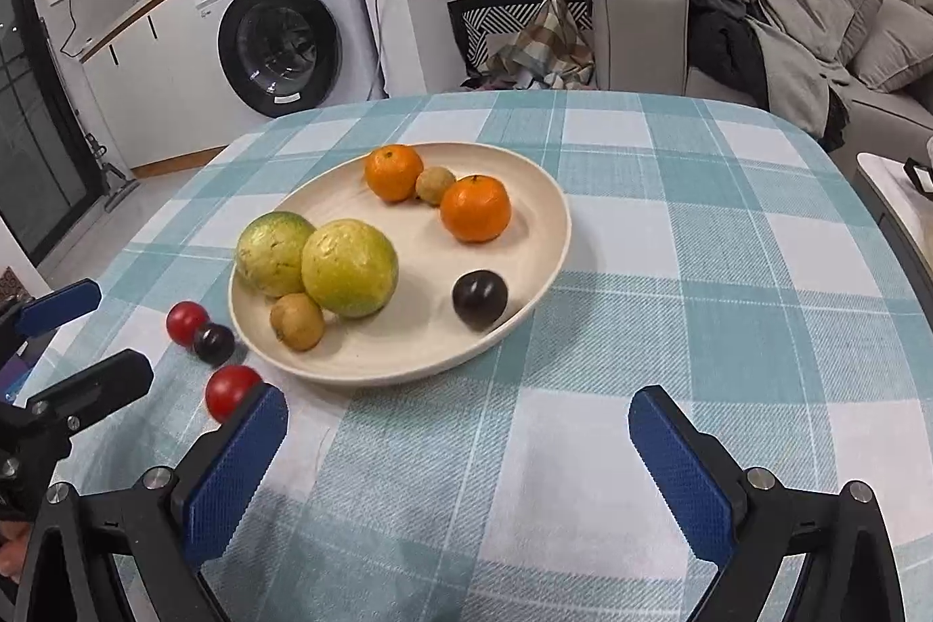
(1) How far back from the lens is the plate at pixel (418, 337)? No need to be exact.
Solution: ~20 centimeters.
(2) Compute the norm of the vector from the washing machine at pixel (290, 43) to the tangerine at pixel (474, 208). No need to be exact.
Solution: ~151 centimeters.
(3) The tangerine at pixel (474, 208) — depth? No need to be exact.
Solution: ~22 centimeters.
